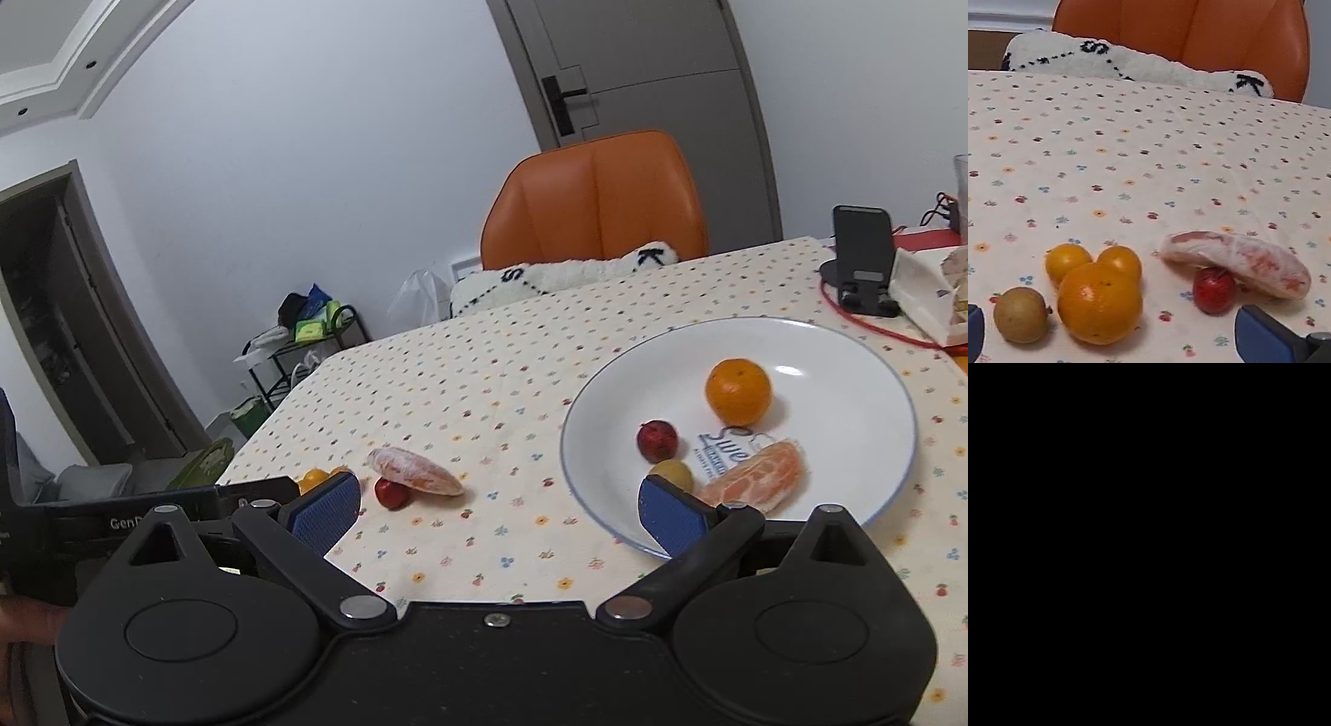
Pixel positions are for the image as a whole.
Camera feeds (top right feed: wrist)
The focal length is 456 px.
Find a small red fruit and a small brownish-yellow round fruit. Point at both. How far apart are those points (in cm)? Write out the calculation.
Small red fruit: pixel (1214, 290), depth ≈ 23.5 cm
Small brownish-yellow round fruit: pixel (1022, 315), depth ≈ 19.7 cm
Difference in the image plane ≈ 9.4 cm
Depth difference = 23.5 − 19.7 = 3.8 cm
Distance = √(difference in the image plane² + depth difference²) = √(9.4² + 3.8²) = 10.1 cm
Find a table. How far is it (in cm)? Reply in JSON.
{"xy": [1056, 174], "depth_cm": 33.2}
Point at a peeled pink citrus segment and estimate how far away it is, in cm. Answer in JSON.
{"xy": [1239, 263], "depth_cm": 22.7}
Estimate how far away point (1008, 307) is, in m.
0.20
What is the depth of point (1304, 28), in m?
0.71
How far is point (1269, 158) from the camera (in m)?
0.41
